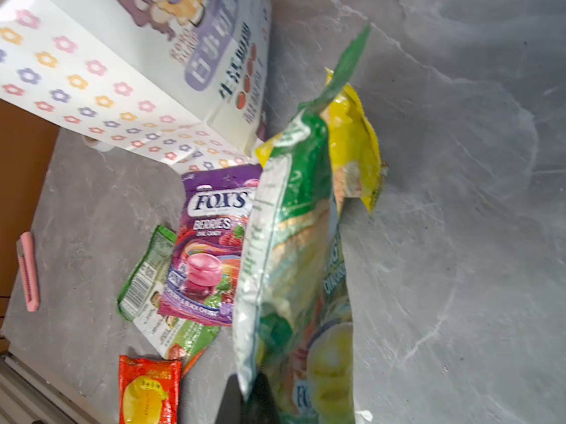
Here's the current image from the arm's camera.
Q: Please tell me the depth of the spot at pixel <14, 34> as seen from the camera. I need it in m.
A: The depth is 0.200 meters.
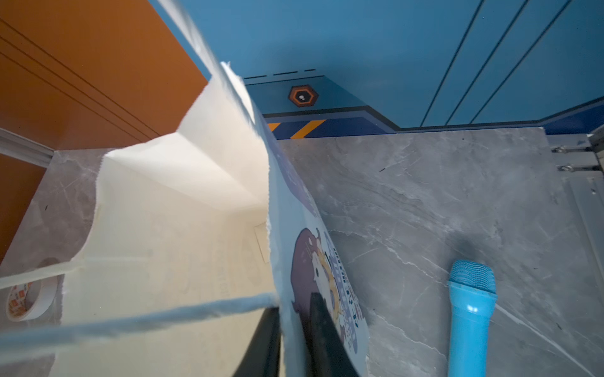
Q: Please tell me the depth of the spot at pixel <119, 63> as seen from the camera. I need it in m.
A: The depth is 0.284 meters.
